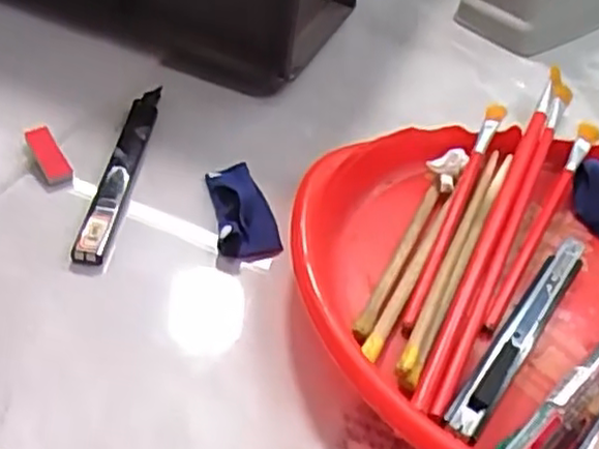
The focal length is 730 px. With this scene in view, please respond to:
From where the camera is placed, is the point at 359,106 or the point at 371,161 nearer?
the point at 371,161

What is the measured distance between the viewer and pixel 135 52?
1.529 ft

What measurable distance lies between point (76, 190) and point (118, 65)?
12.3 cm

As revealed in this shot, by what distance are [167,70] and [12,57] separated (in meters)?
0.098

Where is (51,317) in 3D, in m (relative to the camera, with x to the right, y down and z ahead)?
(-0.109, 0.041, 0.314)

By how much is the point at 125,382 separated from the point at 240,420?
0.164 feet

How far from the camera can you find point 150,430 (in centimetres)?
28.3

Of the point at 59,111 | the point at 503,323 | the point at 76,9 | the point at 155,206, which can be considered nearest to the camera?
the point at 503,323

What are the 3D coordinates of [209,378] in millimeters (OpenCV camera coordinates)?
(-38, 64, 303)

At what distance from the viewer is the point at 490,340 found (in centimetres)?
31.9

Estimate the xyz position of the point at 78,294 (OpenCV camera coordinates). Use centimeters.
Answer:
(-10.1, 3.2, 32.6)

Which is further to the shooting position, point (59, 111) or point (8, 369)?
point (59, 111)

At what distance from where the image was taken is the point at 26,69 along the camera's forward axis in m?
0.446

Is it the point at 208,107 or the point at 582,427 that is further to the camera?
the point at 208,107

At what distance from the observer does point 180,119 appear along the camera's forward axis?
0.439 m

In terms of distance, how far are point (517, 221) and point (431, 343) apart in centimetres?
9.3

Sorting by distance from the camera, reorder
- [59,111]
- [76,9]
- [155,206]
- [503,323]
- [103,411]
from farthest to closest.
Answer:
[76,9] > [59,111] > [155,206] > [503,323] > [103,411]

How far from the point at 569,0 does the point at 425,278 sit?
291 mm

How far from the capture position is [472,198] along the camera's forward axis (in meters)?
0.382

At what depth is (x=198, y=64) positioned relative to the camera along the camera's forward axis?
44.7 cm

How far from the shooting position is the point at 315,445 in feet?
0.933

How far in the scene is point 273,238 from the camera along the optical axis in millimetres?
364

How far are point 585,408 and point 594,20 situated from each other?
0.365 metres
